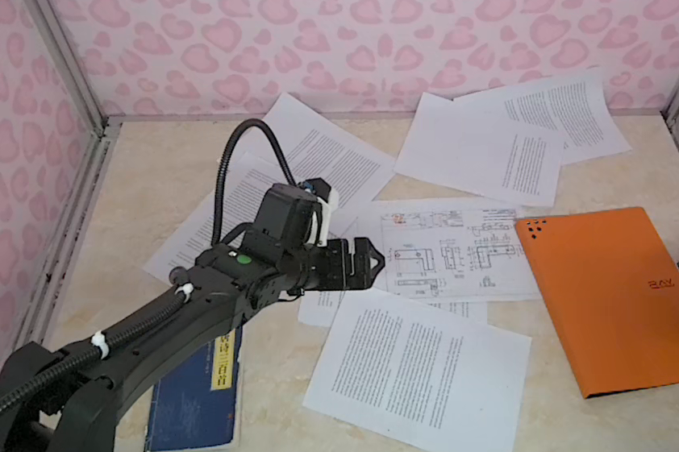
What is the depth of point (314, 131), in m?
1.209
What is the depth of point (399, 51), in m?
1.152
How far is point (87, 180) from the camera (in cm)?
118.0
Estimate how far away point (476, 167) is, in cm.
115.4
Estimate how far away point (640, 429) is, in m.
0.844
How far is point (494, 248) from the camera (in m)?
1.034
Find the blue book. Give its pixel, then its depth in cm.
(195, 408), 85.4 cm
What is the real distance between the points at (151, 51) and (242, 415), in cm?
67.9
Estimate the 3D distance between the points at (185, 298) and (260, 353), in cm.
39.0
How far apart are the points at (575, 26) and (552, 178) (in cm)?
28.3
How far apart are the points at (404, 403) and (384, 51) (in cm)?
63.1
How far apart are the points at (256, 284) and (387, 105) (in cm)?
70.8
